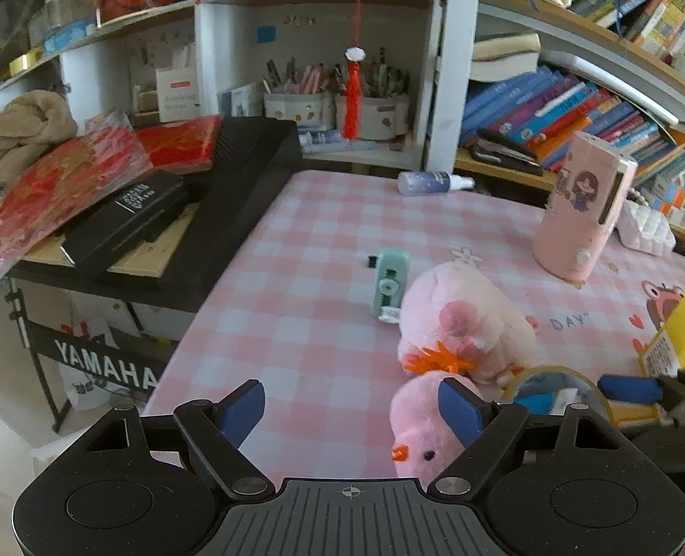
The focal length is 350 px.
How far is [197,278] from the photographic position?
31.3 cm

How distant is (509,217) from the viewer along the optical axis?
45.3 centimetres

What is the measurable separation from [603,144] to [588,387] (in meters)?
0.261

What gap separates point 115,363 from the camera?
0.688 meters

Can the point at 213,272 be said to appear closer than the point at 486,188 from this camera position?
Yes

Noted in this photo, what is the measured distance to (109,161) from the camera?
42.8cm

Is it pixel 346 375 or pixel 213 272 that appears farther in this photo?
pixel 213 272

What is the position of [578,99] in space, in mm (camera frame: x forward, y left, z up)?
(437, -402, 320)

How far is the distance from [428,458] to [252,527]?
14.4cm

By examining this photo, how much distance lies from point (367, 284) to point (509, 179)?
347 mm

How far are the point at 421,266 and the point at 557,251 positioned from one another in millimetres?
166

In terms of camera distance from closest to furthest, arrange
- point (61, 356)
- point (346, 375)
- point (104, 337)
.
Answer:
point (346, 375), point (61, 356), point (104, 337)

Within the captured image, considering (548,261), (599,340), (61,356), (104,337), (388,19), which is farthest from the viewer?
(104,337)

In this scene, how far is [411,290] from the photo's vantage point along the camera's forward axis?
23.6 cm

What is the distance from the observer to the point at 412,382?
0.196 metres

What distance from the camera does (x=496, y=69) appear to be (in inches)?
16.47

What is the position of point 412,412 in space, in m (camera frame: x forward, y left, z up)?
(0.182, -0.039, -0.076)

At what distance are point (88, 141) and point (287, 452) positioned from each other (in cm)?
64.9

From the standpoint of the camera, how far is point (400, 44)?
23.32 inches

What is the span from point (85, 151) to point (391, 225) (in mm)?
551

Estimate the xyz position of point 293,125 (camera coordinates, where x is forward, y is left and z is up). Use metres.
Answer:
(0.511, 0.079, 0.242)

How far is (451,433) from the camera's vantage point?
0.168 metres

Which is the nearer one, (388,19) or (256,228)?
(256,228)
